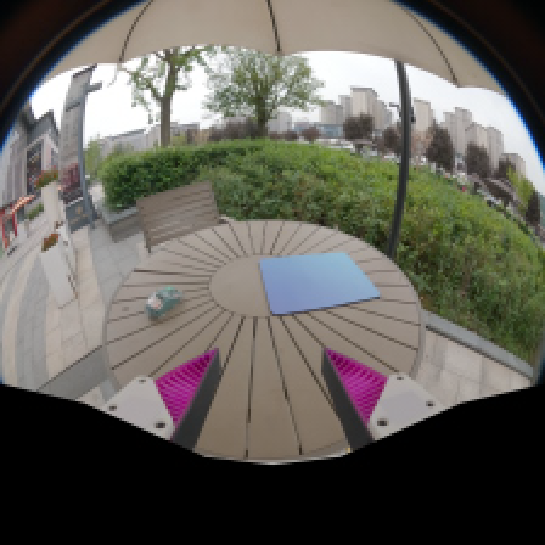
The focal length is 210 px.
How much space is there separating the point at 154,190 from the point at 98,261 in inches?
58.12

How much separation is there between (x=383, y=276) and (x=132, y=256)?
8.475 feet

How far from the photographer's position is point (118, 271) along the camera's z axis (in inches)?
75.15

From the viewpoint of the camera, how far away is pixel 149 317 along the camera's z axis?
399 millimetres

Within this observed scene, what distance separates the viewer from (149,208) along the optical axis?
101.5 centimetres

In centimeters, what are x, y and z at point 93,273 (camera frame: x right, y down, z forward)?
(-216.8, 2.4, 187.0)

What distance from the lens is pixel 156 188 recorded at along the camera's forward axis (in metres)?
2.909

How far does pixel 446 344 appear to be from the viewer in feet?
3.604

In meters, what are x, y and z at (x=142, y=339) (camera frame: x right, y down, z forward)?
(-0.258, 0.134, 0.348)

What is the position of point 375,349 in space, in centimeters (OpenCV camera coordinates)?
(18.8, 14.1, 33.7)

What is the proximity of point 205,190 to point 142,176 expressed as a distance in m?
2.380

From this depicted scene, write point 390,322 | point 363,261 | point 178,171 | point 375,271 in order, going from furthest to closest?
1. point 178,171
2. point 363,261
3. point 375,271
4. point 390,322

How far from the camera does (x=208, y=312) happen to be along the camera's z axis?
0.421m

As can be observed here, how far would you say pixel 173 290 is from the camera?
0.454 metres

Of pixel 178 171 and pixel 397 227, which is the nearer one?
pixel 397 227

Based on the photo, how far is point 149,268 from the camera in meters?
0.559

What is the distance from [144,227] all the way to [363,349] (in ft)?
3.845

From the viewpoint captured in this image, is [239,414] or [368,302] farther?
[368,302]

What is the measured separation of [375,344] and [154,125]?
6063 mm

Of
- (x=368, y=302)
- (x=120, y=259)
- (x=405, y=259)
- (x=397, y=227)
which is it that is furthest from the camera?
(x=120, y=259)

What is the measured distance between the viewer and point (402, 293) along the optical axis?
0.459 metres

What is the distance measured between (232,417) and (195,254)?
49.6 centimetres

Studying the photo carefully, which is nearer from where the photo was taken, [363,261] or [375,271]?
[375,271]
